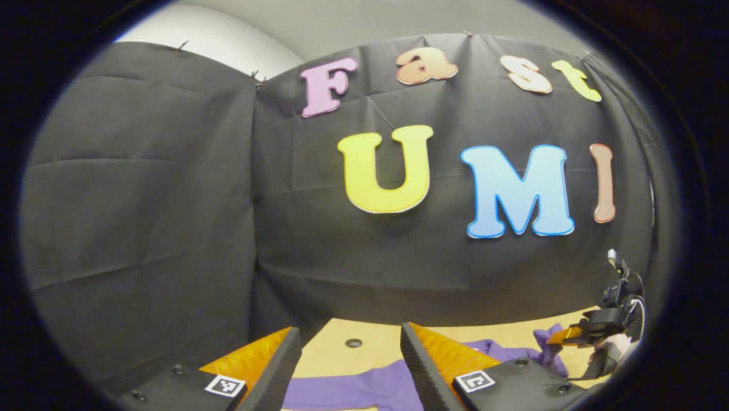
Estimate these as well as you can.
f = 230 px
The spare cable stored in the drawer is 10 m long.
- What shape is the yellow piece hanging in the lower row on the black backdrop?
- It is shaped like a capital letter U.
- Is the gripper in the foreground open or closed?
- Open
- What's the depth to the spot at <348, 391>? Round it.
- About 15 in.
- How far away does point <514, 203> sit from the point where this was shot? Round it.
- About 26 in.
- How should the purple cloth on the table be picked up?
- Pinch a loose edge of the cloth gently between the fingers and lift it slowly so it doesn't snag.
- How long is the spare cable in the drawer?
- 10 m
